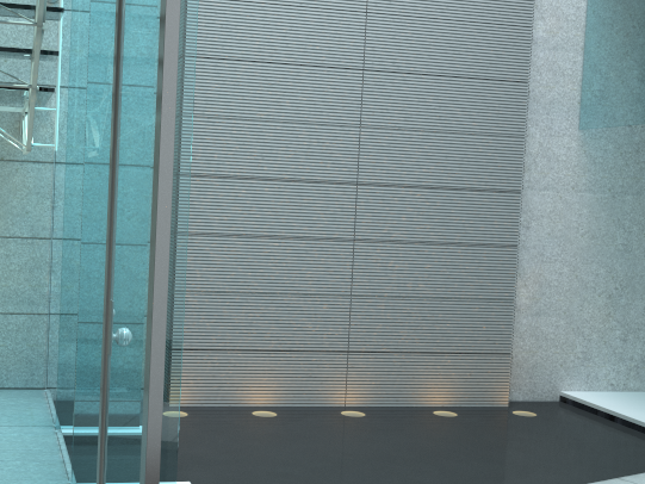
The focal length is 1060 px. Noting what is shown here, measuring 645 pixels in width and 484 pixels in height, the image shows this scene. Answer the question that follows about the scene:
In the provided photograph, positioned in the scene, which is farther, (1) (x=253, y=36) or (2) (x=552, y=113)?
(2) (x=552, y=113)

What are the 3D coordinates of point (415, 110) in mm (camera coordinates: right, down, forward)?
(509, -728, 5918)

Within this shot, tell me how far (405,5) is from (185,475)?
2.95 metres

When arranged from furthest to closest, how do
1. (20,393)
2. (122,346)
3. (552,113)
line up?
(552,113) > (20,393) > (122,346)

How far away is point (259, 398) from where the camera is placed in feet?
18.8

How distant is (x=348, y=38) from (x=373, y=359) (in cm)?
177

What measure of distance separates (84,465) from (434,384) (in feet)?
10.1

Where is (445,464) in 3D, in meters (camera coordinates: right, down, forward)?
(0.54, 0.99, 4.75)

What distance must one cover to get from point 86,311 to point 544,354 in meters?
3.72

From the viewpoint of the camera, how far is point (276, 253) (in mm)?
5732

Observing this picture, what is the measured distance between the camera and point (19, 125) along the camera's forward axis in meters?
5.44

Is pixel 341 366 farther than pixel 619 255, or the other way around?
pixel 619 255

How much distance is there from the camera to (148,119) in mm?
2193

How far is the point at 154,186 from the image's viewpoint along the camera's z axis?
6.68 feet

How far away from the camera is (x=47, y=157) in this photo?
549cm

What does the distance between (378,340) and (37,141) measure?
216 centimetres

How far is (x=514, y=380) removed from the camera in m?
6.42

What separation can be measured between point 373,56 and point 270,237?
1144 mm

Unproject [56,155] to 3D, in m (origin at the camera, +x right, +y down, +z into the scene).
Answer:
(-1.34, -0.44, 5.26)

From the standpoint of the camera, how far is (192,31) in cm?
381

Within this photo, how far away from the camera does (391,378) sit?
5.98 metres

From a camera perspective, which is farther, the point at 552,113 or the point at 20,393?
the point at 552,113

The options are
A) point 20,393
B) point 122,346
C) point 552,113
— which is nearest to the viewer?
point 122,346
